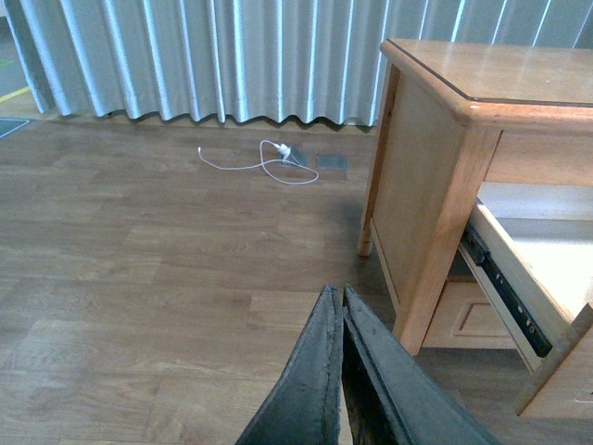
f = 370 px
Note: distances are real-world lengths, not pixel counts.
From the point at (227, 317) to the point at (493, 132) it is 60.7 cm.
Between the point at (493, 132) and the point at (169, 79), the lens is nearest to the point at (493, 132).
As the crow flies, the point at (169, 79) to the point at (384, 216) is 123.3 cm.
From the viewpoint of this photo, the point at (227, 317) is 78.2 cm away.
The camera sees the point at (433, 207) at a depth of 46.1 cm.
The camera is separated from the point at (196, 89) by 156.7 cm.
